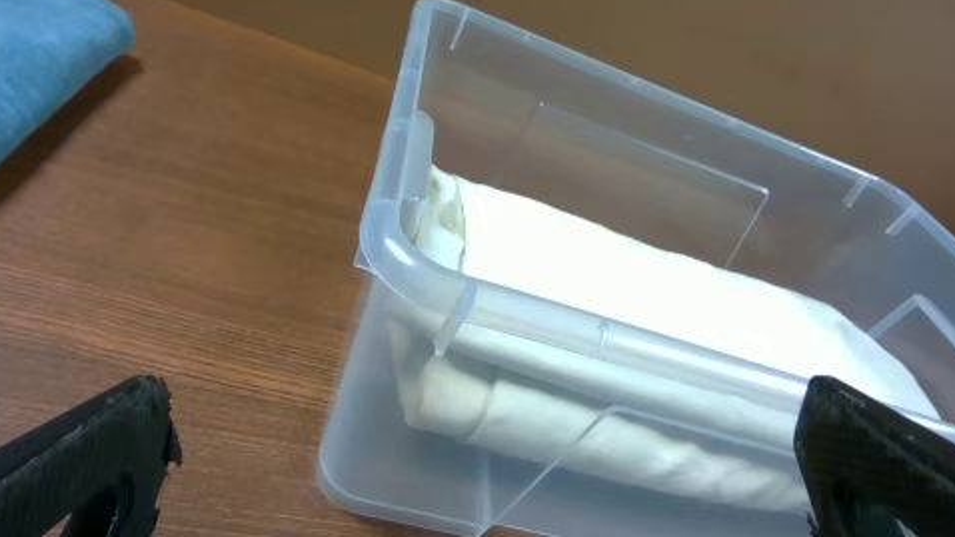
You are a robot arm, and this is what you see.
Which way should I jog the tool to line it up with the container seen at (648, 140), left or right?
Right, no doubt.
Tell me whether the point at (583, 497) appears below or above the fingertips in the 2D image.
The point at (583, 497) appears below the fingertips in the 2D image.
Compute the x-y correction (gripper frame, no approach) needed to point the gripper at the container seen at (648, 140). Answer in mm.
Go 110 millimeters to the right and 102 millimeters down.
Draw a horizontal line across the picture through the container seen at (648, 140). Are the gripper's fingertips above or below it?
In the picture, the gripper's fingertips are below the container seen at (648, 140).
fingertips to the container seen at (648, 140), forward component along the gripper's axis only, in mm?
About 347 millimeters.
